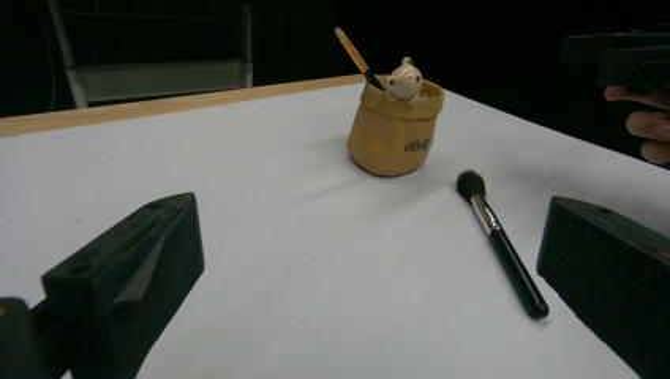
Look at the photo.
hey which is further back, the yellow-and-black handle near <357, 56> or point <312, 21> Point <312, 21>, by depth.
Is the tan sack-shaped pot near <392, 131> nearer the camera than the black makeup brush near <500, 240>, or is it the reverse? The closer one is the black makeup brush.
What's the depth of point <214, 95> in this frame? Estimated at 0.47 meters.
What's the spatial distance between point <289, 119> and the yellow-and-black handle near <357, 56>? It's about 0.15 meters.
